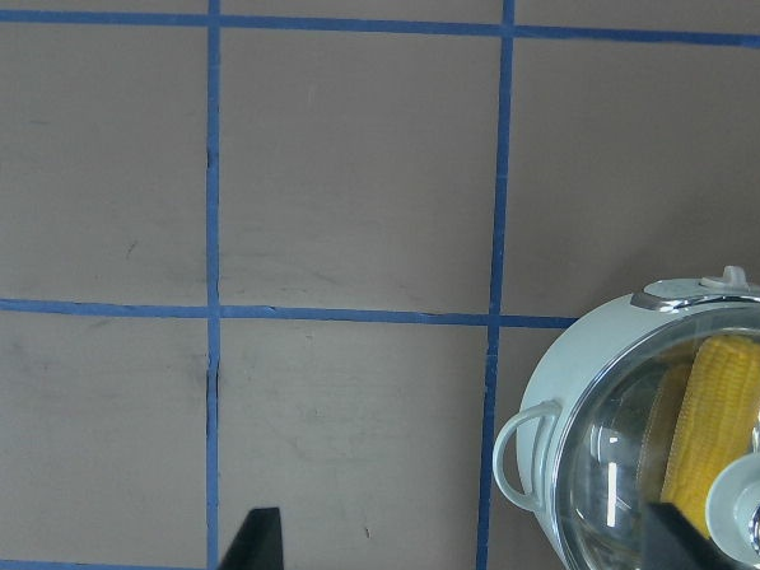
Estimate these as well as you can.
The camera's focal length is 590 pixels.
Figure out the distance from the fingertips to the corn @ [728, 382].
A) 21 in
B) 13 in
B) 13 in
